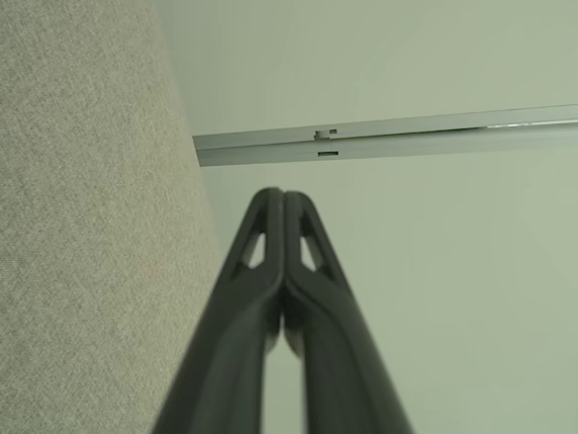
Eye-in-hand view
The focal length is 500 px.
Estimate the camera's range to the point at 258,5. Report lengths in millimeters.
I'd estimate 593 millimeters.
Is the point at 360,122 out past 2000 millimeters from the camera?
No.
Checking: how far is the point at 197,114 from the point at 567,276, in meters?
Somewhere around 0.691 meters.
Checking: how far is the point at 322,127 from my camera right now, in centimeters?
Around 72.1 centimeters.
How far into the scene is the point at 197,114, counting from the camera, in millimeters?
About 733 millimeters.
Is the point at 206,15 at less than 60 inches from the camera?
Yes.
